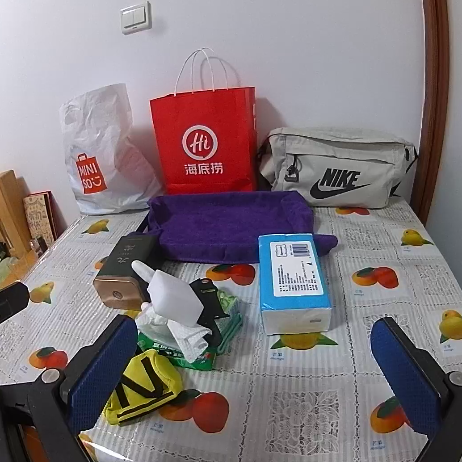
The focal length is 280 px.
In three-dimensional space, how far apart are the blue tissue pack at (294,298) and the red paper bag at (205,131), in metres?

0.436 metres

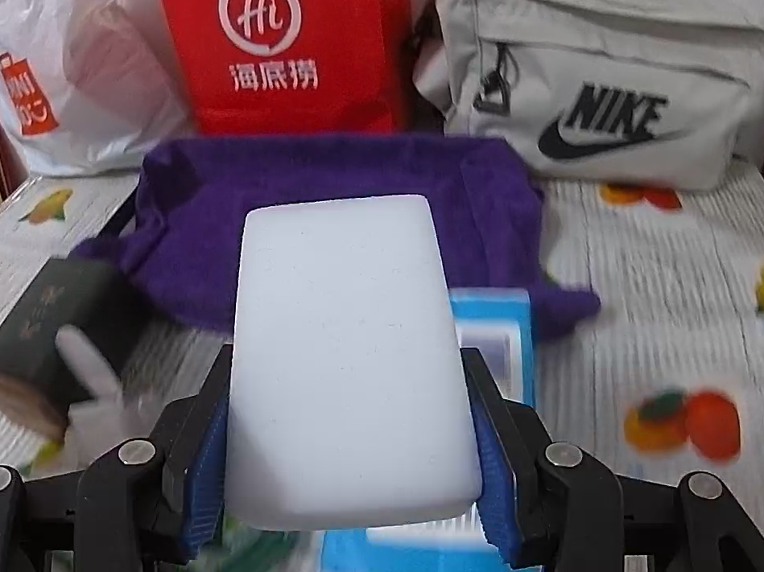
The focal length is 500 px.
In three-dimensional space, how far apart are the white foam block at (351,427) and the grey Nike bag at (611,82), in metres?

0.385 metres

